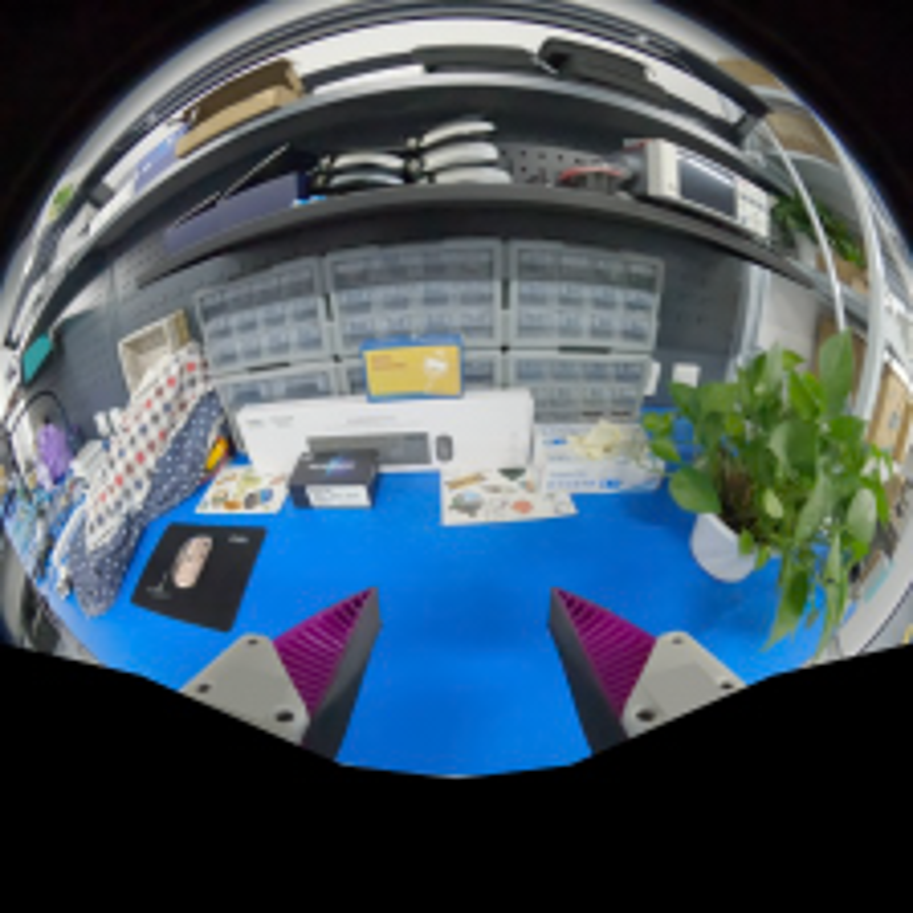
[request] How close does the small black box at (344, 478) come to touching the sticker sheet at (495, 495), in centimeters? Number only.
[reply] 10.4
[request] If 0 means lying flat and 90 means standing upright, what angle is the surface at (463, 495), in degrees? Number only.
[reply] 1
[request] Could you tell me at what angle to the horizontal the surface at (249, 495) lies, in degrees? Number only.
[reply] 2
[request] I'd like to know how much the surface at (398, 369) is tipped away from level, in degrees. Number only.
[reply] 88
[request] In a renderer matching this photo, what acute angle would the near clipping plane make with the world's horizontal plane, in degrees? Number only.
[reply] 55
